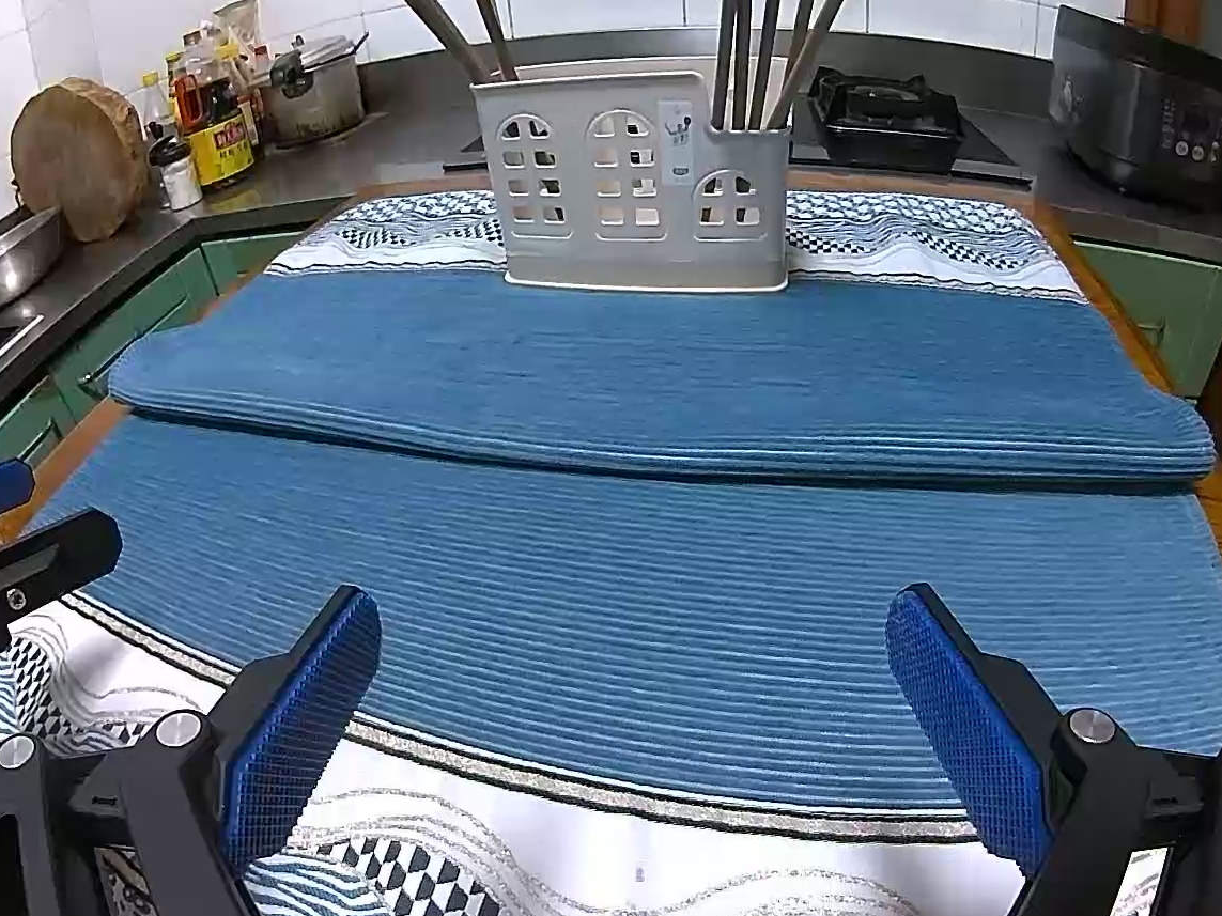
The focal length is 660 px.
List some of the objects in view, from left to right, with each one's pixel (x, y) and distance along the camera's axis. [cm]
1. metal cooking pot: [312, 93]; 100.1 cm
2. blue striped cloth: [814, 379]; 33.0 cm
3. black gas stove: [908, 126]; 79.5 cm

